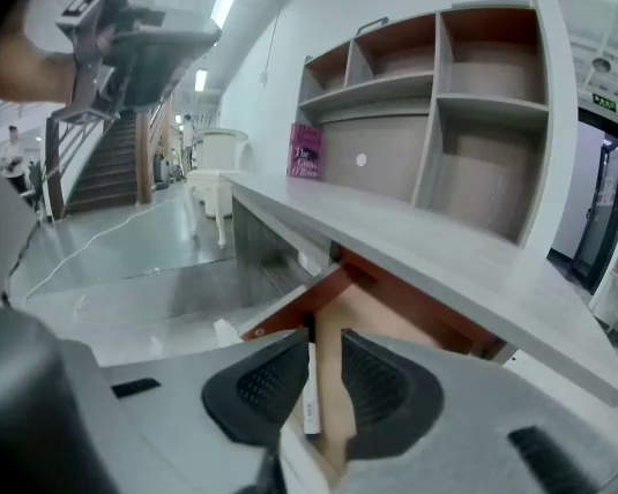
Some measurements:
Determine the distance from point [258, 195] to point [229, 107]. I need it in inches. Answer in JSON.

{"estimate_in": 137.9}

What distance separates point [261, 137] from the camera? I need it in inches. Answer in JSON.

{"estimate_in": 55.9}

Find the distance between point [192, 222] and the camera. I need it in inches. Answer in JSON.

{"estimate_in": 42.4}

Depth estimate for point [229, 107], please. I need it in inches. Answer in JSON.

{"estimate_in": 97.8}

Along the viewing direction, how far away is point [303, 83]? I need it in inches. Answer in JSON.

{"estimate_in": 24.9}

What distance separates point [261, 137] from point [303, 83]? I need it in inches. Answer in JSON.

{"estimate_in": 36.1}

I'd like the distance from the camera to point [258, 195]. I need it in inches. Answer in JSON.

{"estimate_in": 11.8}

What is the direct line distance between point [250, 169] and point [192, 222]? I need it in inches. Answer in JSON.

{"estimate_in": 39.3}

